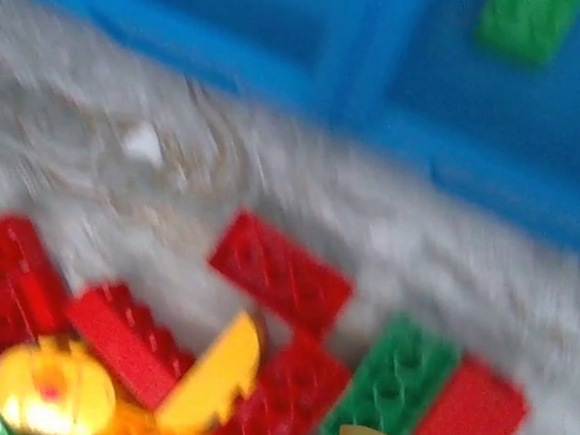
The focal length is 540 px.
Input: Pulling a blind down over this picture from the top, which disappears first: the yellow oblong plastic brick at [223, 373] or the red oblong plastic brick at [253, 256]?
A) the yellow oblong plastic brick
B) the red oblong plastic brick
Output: B)
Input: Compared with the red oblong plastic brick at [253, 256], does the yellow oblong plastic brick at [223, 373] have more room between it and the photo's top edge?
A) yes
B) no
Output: A)
